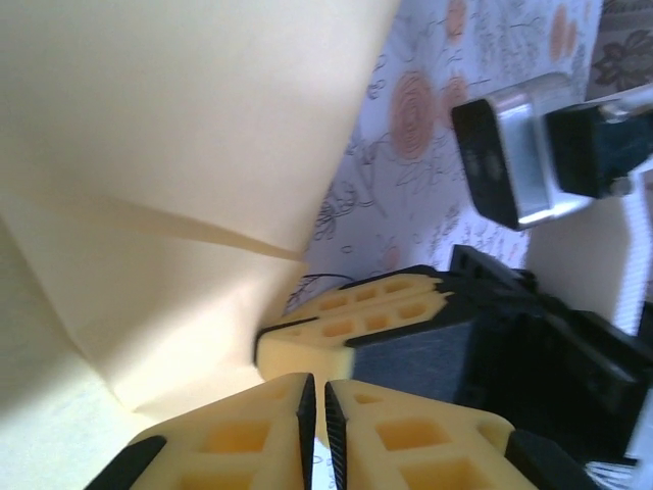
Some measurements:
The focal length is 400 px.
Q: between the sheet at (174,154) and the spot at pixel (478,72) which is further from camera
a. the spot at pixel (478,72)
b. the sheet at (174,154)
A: a
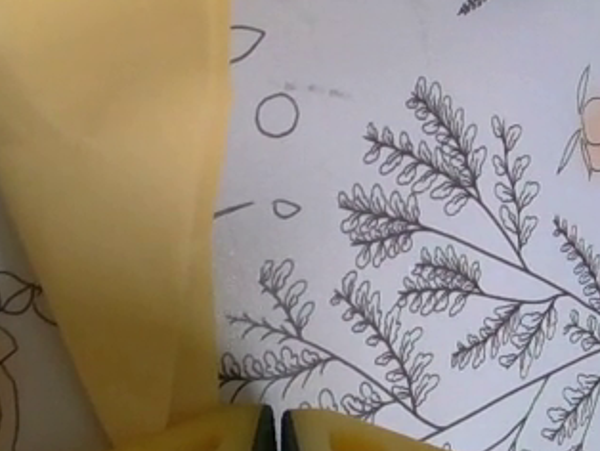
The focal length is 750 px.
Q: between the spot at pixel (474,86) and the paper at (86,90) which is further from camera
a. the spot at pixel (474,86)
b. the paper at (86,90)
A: a
